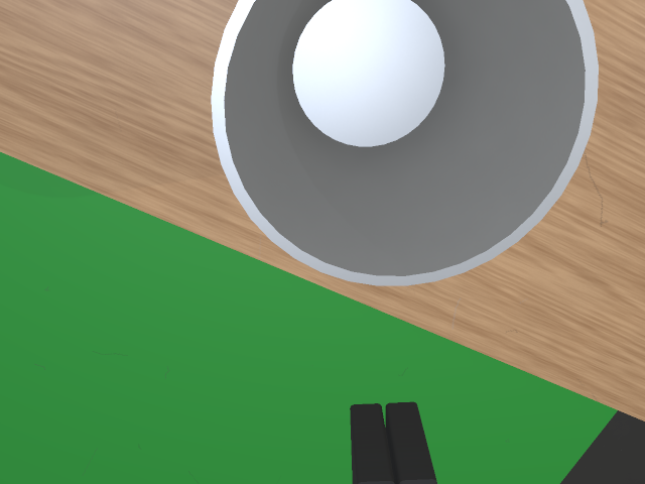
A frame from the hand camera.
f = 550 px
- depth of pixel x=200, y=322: 25.8 centimetres
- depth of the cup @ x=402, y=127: 21.8 centimetres
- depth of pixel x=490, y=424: 28.6 centimetres
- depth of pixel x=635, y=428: 150.6 centimetres
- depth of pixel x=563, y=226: 24.1 centimetres
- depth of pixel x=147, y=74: 21.2 centimetres
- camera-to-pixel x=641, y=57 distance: 21.4 centimetres
